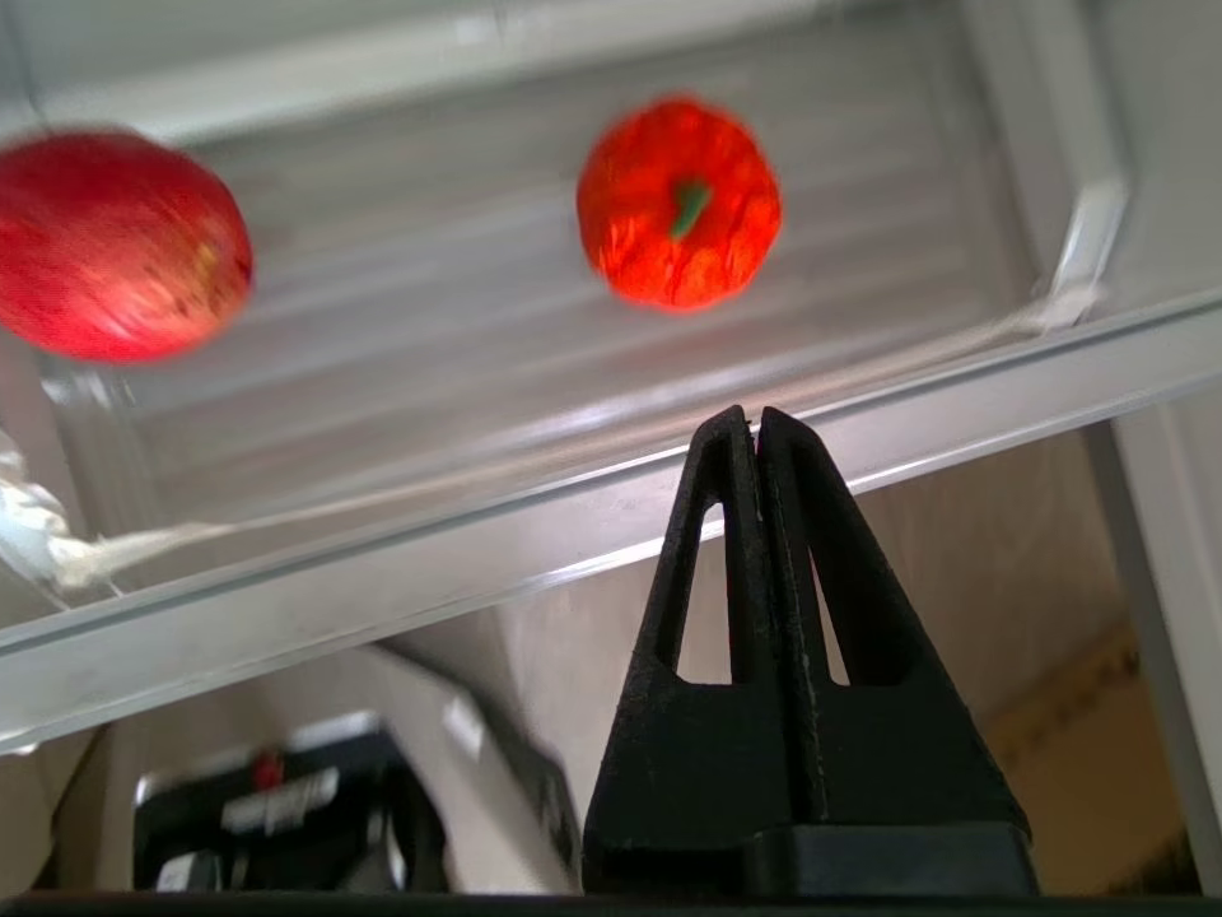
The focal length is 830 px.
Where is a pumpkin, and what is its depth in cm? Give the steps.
Pixel: (677, 182)
Endpoints: (630, 114), (721, 298)
Apparent span = sqrt((721 - 630)**2 + (298 - 114)**2) = 205 px
Real span ~ 7.2 cm
Distance from the camera = focal length * real span / apparent span = 830 * 7.2 / 205 = 29.2 cm
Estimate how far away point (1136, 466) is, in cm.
36.7
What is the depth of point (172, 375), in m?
0.32
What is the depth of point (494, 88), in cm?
35.0
